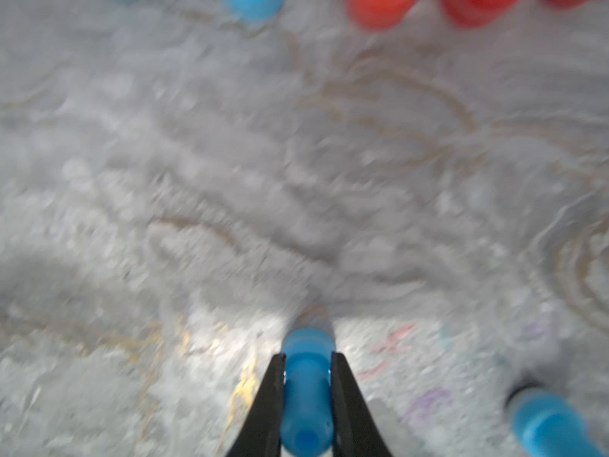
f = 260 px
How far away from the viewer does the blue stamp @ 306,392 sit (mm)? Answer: About 80 mm.
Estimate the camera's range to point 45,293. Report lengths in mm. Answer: I'd estimate 118 mm.
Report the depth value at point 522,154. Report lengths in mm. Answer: Somewhere near 97 mm.
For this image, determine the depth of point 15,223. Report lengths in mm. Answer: Its depth is about 112 mm.
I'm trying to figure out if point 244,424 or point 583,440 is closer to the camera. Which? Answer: The nearer one is point 244,424.
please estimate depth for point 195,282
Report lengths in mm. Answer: I'd estimate 114 mm.
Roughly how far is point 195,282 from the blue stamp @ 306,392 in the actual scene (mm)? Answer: roughly 64 mm
